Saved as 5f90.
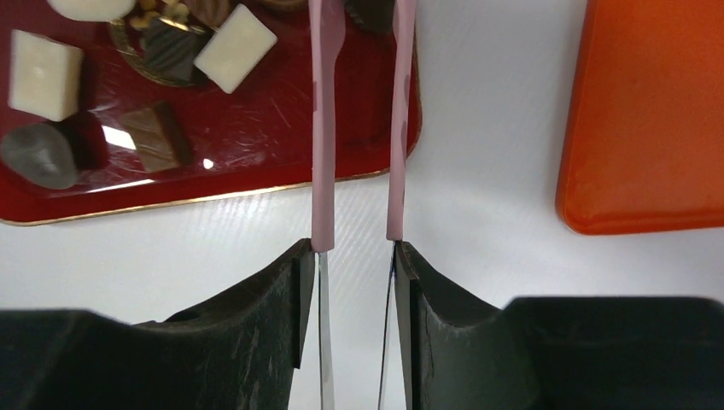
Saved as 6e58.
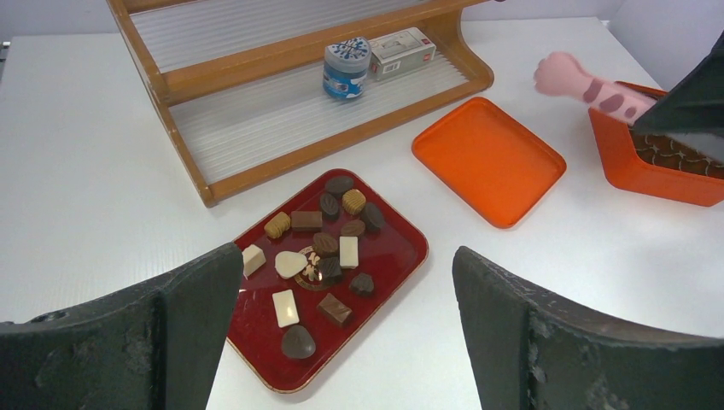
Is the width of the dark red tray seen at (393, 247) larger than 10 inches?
No.

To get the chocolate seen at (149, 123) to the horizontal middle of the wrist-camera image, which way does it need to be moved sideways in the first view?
Right.

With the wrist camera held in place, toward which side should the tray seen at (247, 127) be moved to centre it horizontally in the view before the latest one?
Right.

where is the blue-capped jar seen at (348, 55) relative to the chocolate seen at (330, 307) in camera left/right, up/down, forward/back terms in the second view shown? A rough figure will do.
Right: 1 inch, up: 12 inches and forward: 4 inches.

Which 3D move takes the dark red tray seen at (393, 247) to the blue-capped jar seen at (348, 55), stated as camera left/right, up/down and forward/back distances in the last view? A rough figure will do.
Left: 2 inches, up: 10 inches and forward: 2 inches.

